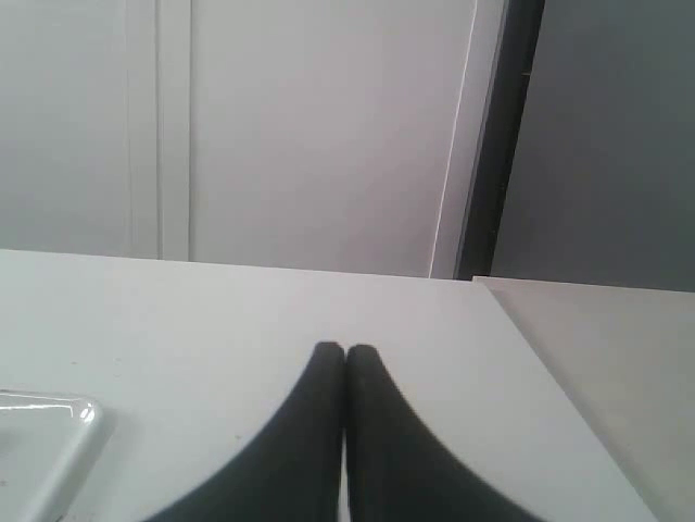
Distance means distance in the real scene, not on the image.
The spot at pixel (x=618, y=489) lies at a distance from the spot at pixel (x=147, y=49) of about 101 centimeters.
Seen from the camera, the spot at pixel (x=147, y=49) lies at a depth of 102 centimeters.
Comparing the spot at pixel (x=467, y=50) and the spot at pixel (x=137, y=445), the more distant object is the spot at pixel (x=467, y=50).
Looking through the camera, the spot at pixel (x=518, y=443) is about 45 centimeters away.
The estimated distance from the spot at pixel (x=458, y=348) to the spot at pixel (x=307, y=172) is 63 centimeters.
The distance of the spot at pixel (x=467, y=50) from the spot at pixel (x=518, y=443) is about 84 centimeters.
